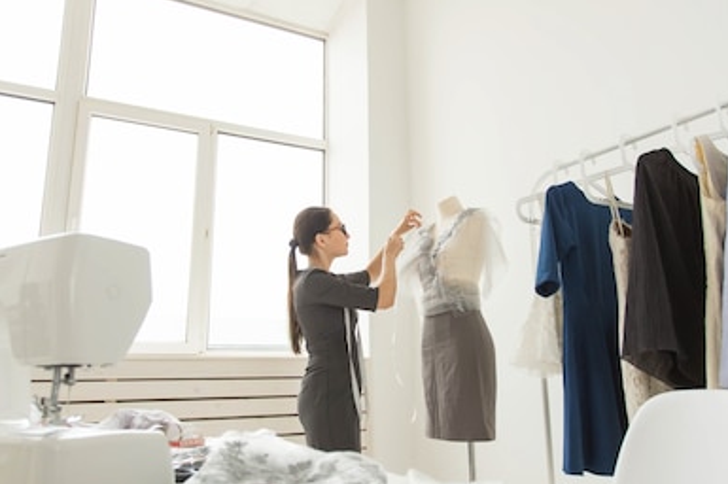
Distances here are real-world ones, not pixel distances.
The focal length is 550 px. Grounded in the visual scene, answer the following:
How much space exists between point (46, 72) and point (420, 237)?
2463 millimetres

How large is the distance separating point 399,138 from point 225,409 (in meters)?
1.80

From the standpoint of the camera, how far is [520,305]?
230cm

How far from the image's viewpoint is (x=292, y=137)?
3.63 m

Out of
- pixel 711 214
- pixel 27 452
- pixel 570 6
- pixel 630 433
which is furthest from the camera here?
pixel 570 6

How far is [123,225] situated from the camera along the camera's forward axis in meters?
3.10

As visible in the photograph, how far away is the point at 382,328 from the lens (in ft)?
9.81

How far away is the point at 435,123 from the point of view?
10.0 feet

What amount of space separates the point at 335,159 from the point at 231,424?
1769mm

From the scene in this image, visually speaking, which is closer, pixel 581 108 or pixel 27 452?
pixel 27 452

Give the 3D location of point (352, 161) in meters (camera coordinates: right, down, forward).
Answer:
(-0.06, -0.49, 3.36)

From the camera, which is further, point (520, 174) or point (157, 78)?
point (157, 78)

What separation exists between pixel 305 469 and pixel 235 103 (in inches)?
126

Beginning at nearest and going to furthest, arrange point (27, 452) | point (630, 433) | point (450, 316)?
point (27, 452) → point (630, 433) → point (450, 316)

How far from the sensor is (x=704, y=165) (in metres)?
1.21

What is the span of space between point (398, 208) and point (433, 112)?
58cm

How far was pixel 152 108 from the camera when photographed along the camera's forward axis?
329 centimetres

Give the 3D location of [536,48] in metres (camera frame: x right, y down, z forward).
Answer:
(0.74, -0.83, 2.35)

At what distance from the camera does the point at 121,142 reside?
10.5ft

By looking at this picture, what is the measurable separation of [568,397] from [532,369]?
0.19m

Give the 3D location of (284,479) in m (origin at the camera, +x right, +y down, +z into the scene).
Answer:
(-0.10, 0.30, 0.68)

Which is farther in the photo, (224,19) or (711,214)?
(224,19)

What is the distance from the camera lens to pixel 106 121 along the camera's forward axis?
3.19m
